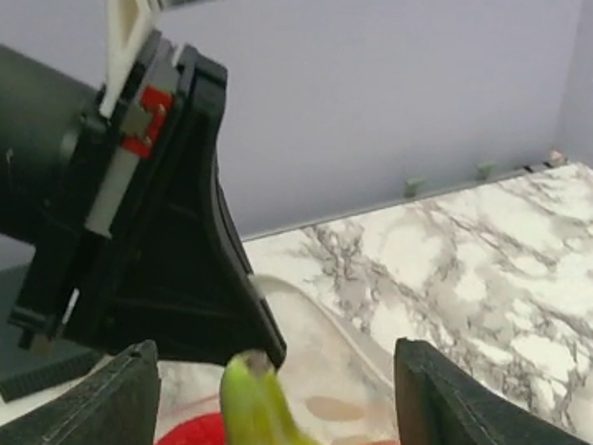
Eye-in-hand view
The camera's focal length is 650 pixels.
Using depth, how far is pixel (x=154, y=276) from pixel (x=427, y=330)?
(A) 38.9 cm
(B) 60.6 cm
A
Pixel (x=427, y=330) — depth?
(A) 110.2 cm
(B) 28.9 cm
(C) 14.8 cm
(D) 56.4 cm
D
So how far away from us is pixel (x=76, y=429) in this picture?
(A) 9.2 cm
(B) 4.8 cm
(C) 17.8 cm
A
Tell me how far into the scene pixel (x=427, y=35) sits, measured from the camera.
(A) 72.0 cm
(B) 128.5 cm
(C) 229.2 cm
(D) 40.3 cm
A
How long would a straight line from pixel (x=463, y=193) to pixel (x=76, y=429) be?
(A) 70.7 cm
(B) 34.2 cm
A
